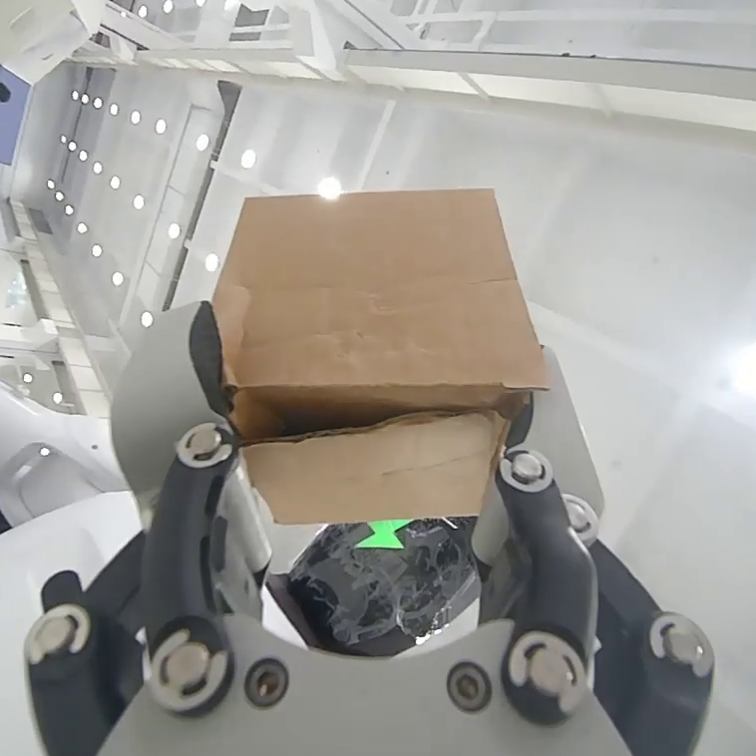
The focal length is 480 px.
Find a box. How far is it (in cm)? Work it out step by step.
Pixel: (385, 354)
Endpoints: (224, 364), (539, 345)
Size in pixels = √((539 − 224)² + (364 − 345)²) = 316 px
Actual size ≈ 7.3 cm
Distance = focal length × actual size / size in pixels = 480 × 7.3 / 316 = 11.1 cm
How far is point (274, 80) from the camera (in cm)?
804.4
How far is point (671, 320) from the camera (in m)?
4.81
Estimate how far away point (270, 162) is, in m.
8.41
